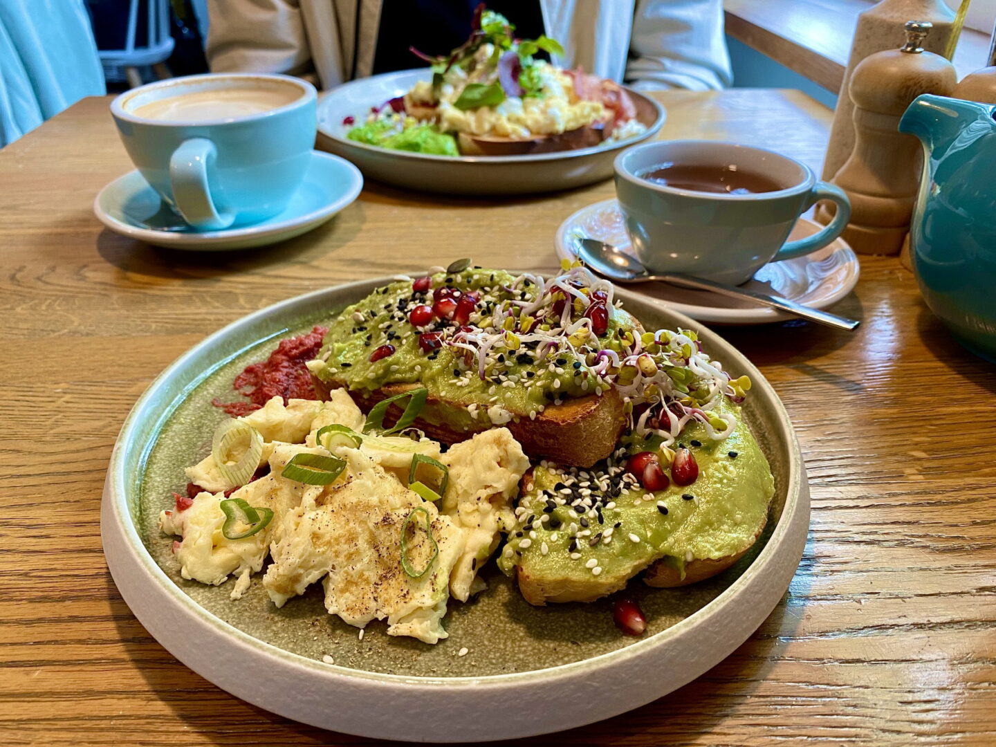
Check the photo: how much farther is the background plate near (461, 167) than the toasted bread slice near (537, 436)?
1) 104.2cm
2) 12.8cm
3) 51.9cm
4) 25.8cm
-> 4
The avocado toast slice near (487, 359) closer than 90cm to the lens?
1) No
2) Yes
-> 2
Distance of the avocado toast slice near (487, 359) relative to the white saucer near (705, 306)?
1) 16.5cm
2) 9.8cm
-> 1
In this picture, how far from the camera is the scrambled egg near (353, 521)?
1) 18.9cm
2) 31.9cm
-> 2
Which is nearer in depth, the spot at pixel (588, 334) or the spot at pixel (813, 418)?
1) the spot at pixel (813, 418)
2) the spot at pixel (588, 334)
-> 2
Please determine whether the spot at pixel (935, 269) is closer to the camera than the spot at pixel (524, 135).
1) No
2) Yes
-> 2
